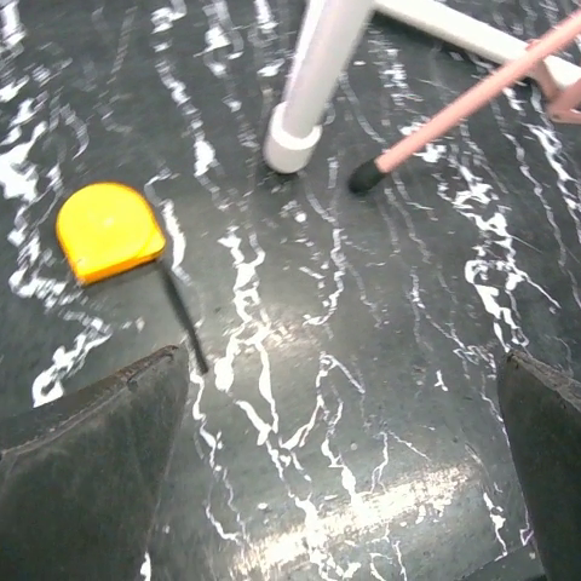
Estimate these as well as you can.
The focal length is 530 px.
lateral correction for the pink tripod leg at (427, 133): Right
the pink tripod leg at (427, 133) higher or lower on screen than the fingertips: Higher
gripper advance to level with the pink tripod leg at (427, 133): 25.0 cm
